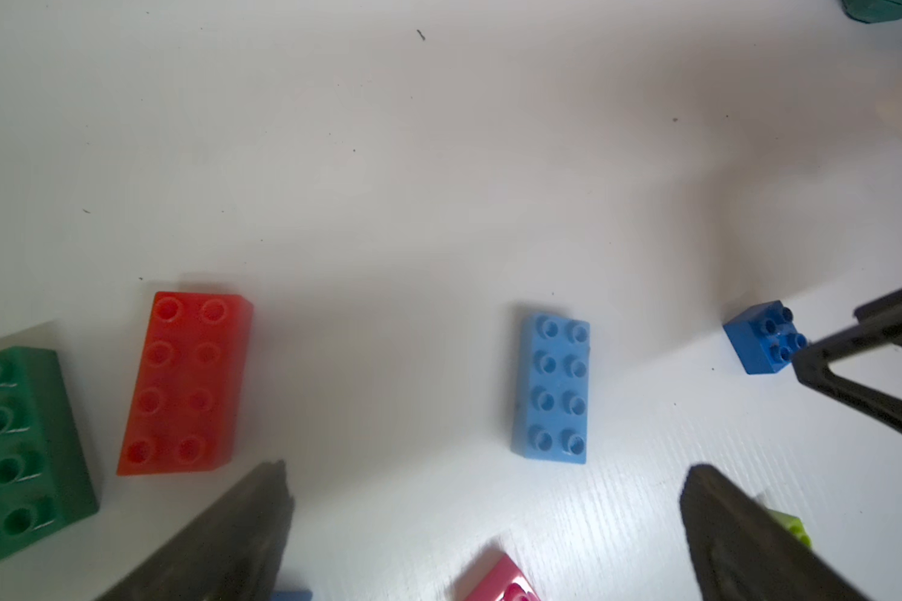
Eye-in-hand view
### Relative to the dark green brick at x=14, y=444, which way is the blue brick at x=550, y=436 in the photo: right or left?
right

### With a forward move of 2 cm, do the fingertips end up short of where they'd be level with the dark green brick at x=14, y=444?
yep

